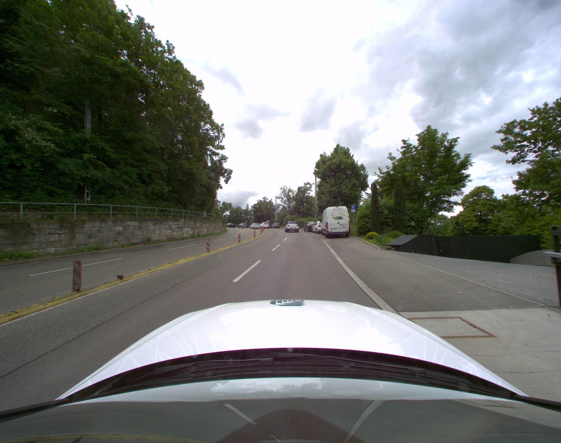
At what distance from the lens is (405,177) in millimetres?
17129

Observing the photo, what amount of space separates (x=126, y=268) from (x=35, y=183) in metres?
8.54

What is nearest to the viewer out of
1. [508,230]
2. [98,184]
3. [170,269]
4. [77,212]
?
[170,269]

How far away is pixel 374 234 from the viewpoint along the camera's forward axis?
1367 centimetres

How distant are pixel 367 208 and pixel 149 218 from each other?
16.7 m

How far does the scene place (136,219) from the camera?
48.1ft

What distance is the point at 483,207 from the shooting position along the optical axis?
29090mm

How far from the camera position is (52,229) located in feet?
32.0

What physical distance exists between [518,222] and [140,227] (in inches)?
1292

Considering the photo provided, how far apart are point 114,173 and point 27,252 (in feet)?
22.4

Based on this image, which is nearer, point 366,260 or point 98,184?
point 366,260

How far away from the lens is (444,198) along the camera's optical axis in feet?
55.6

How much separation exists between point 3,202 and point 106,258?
524cm

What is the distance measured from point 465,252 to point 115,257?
21.1 metres

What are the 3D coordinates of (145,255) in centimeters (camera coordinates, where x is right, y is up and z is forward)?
(-673, -169, 1020)

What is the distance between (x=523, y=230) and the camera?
51.5ft

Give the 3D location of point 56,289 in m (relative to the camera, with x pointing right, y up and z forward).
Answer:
(-5.28, -1.57, 4.86)

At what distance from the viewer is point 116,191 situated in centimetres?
1482

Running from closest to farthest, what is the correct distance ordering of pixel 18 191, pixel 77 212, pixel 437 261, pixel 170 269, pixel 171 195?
pixel 170 269 < pixel 437 261 < pixel 18 191 < pixel 77 212 < pixel 171 195

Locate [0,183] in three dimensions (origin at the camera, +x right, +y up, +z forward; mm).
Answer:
(-12846, 1622, 9483)

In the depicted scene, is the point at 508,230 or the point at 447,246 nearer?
the point at 447,246

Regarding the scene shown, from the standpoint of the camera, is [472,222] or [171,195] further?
[472,222]

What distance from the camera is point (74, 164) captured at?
37.1ft
